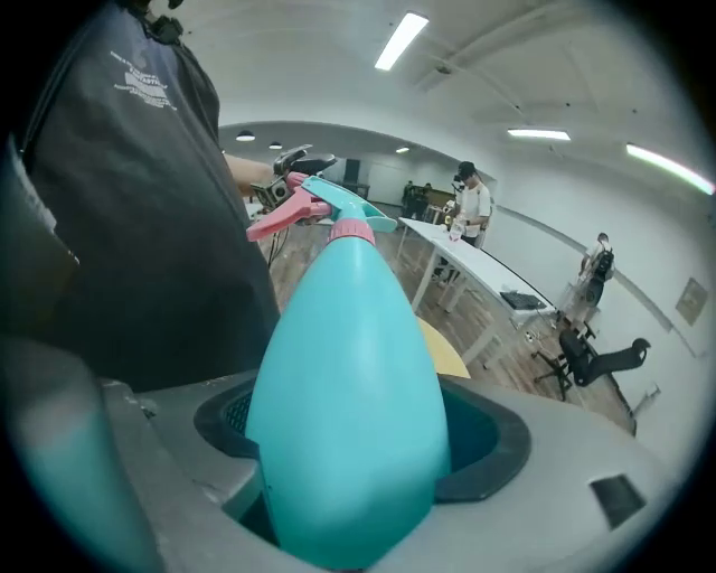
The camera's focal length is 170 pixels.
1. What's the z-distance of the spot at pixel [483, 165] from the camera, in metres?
Along the camera's viewing axis, the spot at pixel [483, 165] is 3.436 m out.
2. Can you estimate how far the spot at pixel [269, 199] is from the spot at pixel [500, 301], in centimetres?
distance from the spot at pixel [500, 301] to the spot at pixel [269, 199] is roughly 112.2 cm
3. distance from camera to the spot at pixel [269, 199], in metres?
Along the camera's viewing axis, the spot at pixel [269, 199] is 0.295 m out.
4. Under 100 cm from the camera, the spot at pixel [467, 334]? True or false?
false
